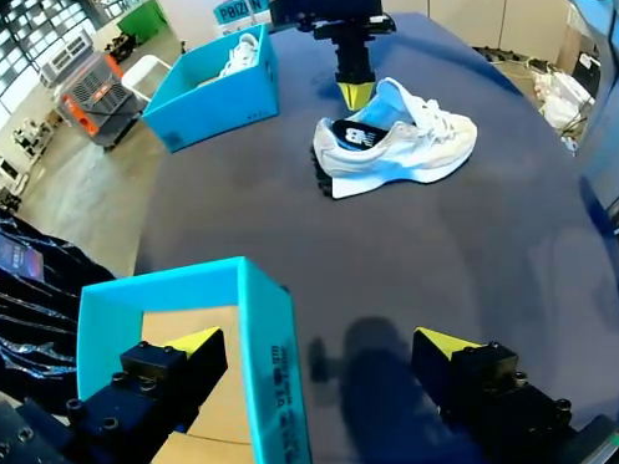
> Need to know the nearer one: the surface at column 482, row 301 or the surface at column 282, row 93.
the surface at column 482, row 301
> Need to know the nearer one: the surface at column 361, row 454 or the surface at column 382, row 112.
the surface at column 361, row 454
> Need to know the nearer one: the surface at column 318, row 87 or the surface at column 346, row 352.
the surface at column 346, row 352
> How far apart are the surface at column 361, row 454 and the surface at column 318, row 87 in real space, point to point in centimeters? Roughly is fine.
72 centimetres
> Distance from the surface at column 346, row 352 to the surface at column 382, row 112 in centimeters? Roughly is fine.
35 centimetres
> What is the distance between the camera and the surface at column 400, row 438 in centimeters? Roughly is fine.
24 centimetres
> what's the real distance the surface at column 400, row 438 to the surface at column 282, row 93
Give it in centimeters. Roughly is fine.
73 centimetres
